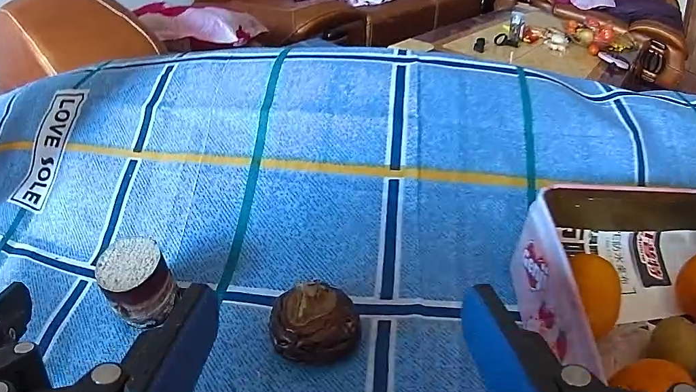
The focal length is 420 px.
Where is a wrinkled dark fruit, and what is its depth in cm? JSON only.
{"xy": [316, 320], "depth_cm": 15.4}
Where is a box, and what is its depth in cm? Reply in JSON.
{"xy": [610, 206], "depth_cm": 18.2}
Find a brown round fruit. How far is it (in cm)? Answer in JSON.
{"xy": [673, 341], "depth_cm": 12.6}
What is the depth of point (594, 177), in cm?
21.3
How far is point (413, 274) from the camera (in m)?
0.194
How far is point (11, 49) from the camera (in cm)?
88.8
